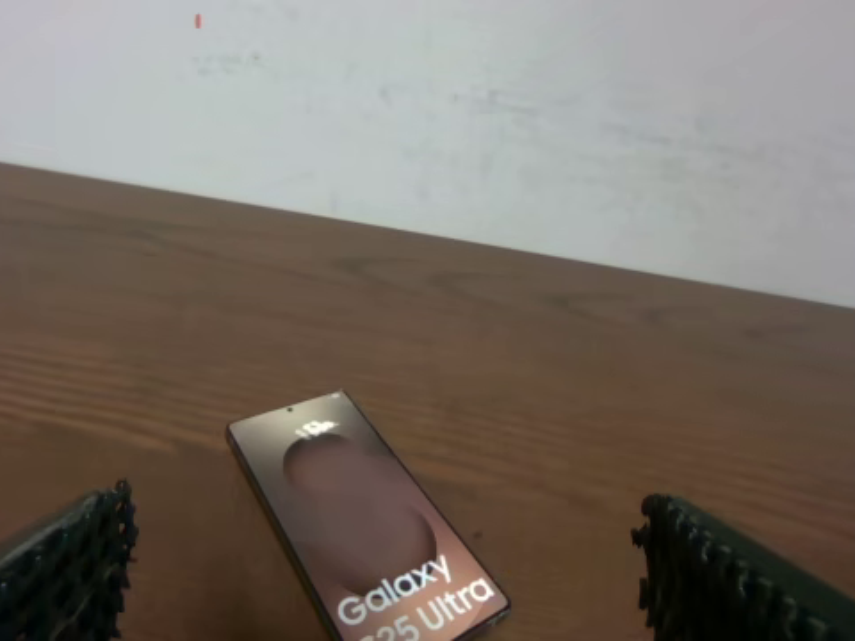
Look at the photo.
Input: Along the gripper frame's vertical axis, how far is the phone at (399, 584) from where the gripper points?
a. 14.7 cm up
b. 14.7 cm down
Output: b
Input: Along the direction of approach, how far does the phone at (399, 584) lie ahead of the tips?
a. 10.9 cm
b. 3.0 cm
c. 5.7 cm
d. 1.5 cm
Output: a
